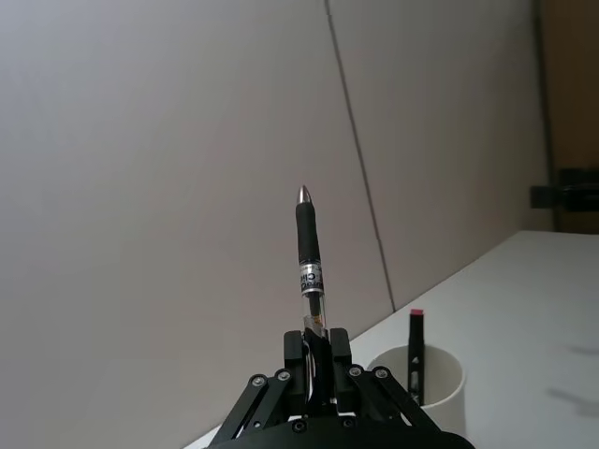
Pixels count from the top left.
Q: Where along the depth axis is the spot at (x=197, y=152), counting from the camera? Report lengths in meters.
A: roughly 0.438 m
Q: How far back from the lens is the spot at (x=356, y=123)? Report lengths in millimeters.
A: roughly 570 mm
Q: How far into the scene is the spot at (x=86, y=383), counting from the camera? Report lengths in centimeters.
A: roughly 38.6 cm
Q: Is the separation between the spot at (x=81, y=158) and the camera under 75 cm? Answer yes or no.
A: yes
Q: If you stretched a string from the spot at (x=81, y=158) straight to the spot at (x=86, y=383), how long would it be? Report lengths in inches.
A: roughly 9.3 in
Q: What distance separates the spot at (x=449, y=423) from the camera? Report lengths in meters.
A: roughly 0.276 m
